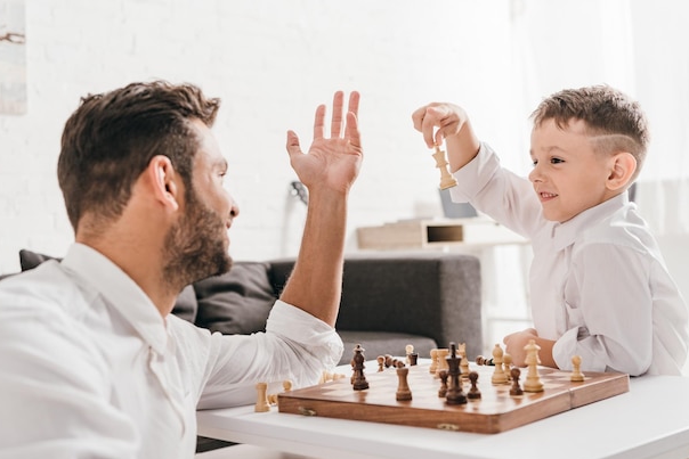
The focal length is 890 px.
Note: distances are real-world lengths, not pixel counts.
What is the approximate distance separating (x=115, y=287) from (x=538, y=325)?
0.98 m

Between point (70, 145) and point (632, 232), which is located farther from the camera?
point (632, 232)

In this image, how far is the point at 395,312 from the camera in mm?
3663

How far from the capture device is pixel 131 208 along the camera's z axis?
118 centimetres

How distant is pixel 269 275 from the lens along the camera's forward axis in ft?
13.1

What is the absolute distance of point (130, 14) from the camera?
404 cm

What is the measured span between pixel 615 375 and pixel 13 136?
290 cm

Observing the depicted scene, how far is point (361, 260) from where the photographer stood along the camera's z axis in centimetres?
380

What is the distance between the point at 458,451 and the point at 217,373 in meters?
0.56

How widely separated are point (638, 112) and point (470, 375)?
35.4 inches

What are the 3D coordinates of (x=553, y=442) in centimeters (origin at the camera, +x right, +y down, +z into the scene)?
(25, 26, 107)

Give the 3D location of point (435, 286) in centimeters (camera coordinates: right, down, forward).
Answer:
(36, 23, 357)

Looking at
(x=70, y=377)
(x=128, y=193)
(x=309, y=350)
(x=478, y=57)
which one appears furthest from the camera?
(x=478, y=57)

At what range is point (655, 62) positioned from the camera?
5014 mm

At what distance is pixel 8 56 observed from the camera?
3.62 meters

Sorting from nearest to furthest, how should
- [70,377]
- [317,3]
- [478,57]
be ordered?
[70,377]
[317,3]
[478,57]

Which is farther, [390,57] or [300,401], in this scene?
[390,57]

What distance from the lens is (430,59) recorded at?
544 centimetres

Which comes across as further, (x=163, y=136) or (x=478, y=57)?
(x=478, y=57)

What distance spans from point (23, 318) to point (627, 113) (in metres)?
1.34

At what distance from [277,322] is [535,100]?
14.6ft

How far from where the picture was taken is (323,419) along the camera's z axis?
131 centimetres

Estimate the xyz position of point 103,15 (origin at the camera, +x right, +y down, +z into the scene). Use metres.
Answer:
(-1.07, -0.95, 3.95)
